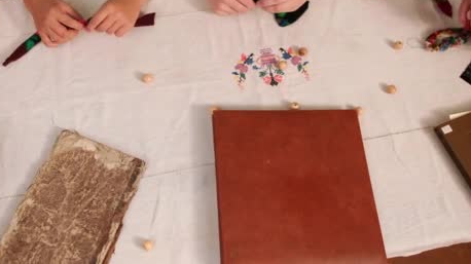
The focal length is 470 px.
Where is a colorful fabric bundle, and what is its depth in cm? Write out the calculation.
Position in the image: (38, 39)
Endpoints: (2, 63), (154, 15)
Size in pixels = √((154 − 2)² + (63 − 15)²) = 159 px
True size ≈ 34.0 cm
Distance = focal length × true size ÷ size in pixels = 470 × 34.0 ÷ 159 = 100.5 cm
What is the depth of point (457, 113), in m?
0.977
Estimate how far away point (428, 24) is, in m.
1.078
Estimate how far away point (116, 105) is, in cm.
96.9
